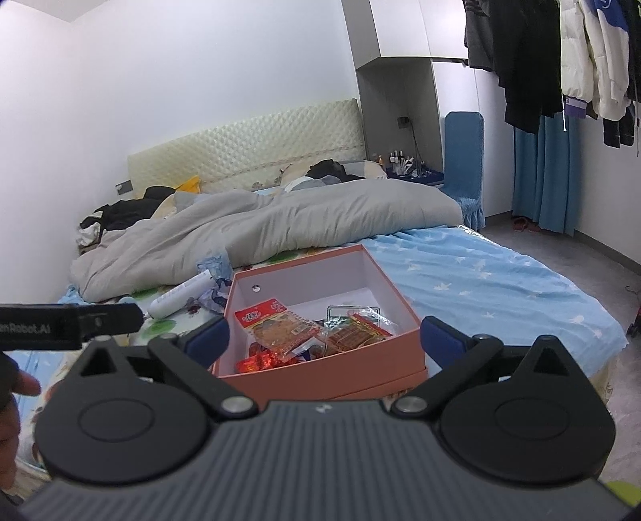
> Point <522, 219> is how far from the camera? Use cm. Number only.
208
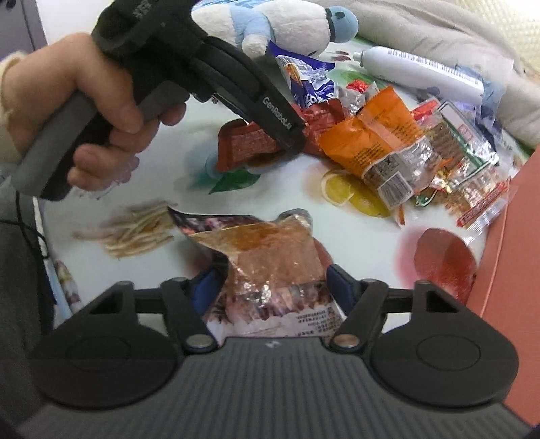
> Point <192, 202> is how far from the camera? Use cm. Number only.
20
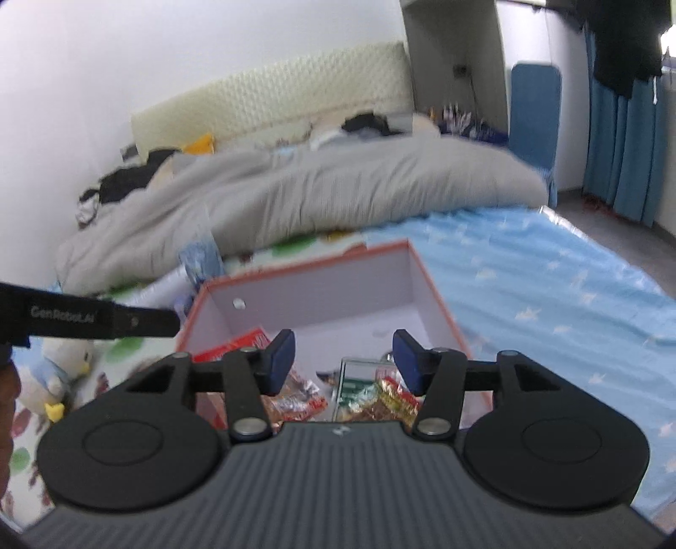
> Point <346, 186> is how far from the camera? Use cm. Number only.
71
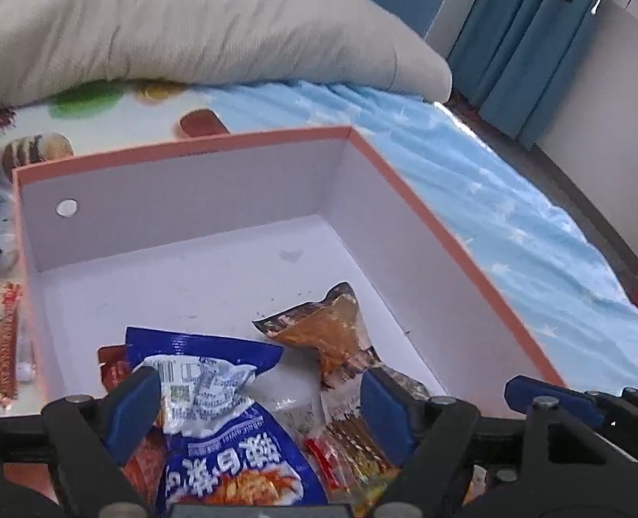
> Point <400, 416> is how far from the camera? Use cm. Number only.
11
